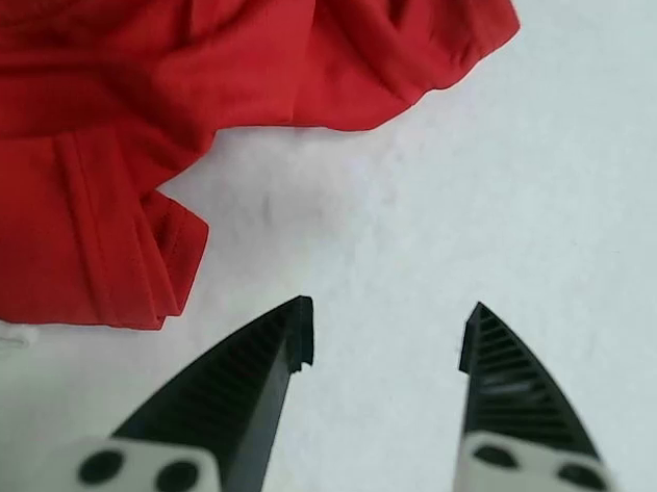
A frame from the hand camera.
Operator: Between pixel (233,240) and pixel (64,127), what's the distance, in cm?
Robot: Roughly 6.8cm
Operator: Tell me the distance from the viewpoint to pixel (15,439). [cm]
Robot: Roughly 16.3cm
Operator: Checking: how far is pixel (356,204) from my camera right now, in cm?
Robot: Roughly 18.9cm
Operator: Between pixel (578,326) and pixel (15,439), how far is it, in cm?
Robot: Roughly 22.1cm
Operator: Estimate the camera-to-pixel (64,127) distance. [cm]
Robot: Roughly 16.1cm
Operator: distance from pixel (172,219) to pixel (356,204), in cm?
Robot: Roughly 7.1cm
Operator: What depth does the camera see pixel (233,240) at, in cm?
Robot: Roughly 18.0cm
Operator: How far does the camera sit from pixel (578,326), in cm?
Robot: Roughly 20.0cm
